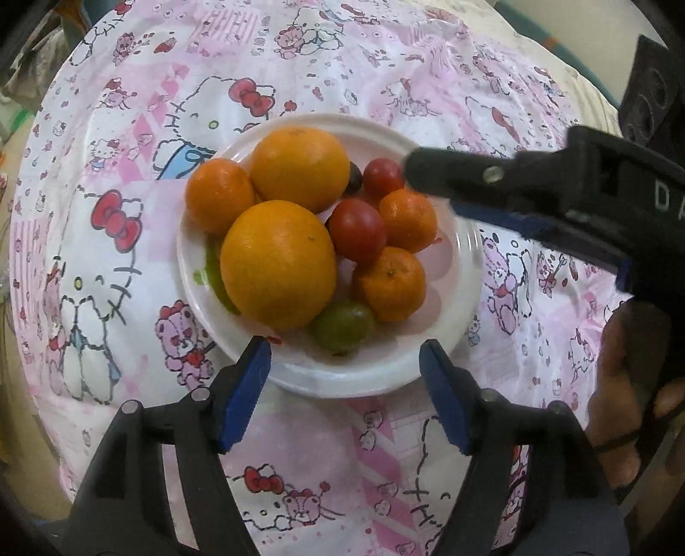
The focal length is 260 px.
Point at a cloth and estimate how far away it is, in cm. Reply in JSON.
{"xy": [162, 84], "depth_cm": 15.7}
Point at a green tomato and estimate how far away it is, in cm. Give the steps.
Position in the image: (343, 325)
Edge pixels: (323, 348), (362, 303)
Size in pixels = sqrt((362 - 323)**2 + (348 - 303)**2) = 60 px
Actual size ~ 3.2 cm
Depth = focal length * actual size / size in pixels = 260 * 3.2 / 60 = 13.9 cm
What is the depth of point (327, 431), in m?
0.135
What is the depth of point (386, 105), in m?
0.216
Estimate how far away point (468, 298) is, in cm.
15.7
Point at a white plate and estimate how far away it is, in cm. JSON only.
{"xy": [386, 363], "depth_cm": 14.0}
